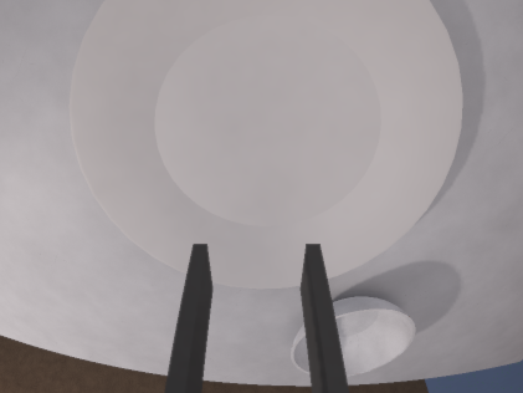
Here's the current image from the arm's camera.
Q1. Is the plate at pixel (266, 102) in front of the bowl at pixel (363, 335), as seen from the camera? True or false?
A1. True

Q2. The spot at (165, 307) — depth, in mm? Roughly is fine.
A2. 320 millimeters

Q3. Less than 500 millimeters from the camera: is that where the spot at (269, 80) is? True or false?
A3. True

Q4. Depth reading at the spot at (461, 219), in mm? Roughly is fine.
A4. 268 millimeters

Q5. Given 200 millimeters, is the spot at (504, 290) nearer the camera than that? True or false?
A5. False

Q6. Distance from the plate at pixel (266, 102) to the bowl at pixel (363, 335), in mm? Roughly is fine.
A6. 278 millimeters

